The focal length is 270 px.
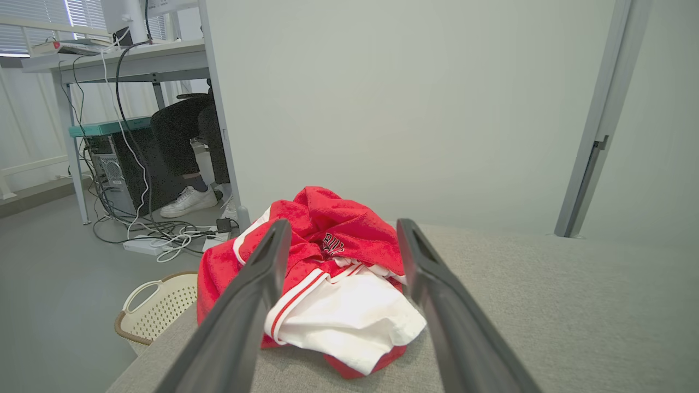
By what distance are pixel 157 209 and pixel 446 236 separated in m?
1.554

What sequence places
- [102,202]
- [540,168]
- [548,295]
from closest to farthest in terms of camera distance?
[548,295] → [540,168] → [102,202]

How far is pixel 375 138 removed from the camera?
72.6 centimetres

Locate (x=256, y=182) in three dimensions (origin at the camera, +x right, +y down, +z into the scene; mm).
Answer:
(-302, -89, 879)

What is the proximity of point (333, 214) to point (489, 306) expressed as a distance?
19.9cm

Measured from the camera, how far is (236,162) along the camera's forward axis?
86.7 centimetres

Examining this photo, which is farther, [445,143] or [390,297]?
[445,143]

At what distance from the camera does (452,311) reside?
0.219 ft

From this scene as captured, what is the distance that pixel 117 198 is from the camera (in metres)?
1.290

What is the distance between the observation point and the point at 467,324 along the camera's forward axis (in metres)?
0.063

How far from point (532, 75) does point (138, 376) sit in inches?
33.18

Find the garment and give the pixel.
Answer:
(327, 273)

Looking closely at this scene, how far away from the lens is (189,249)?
1169 millimetres

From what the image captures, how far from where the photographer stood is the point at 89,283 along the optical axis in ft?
3.242

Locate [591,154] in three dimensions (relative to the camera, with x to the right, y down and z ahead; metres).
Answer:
(0.585, -0.133, 0.624)

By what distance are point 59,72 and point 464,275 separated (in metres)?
1.659

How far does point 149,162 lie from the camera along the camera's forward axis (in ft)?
4.337

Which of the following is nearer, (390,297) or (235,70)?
(390,297)
